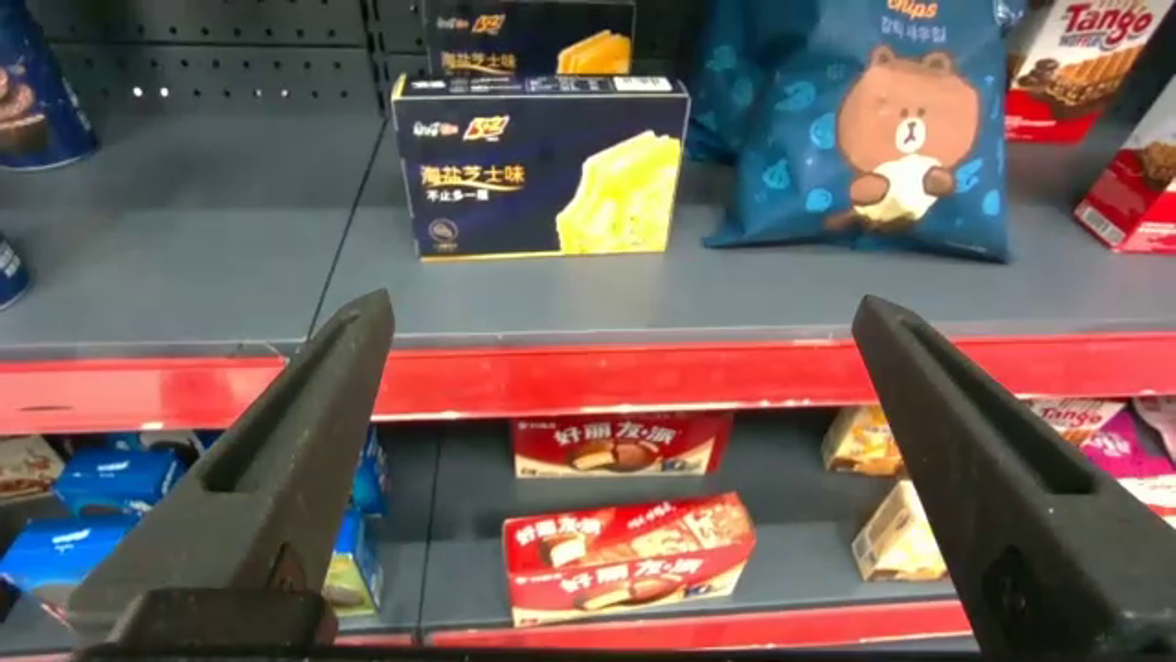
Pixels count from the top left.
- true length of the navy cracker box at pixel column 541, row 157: 16.4 cm
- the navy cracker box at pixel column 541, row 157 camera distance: 34.6 cm
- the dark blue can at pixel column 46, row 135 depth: 43.1 cm
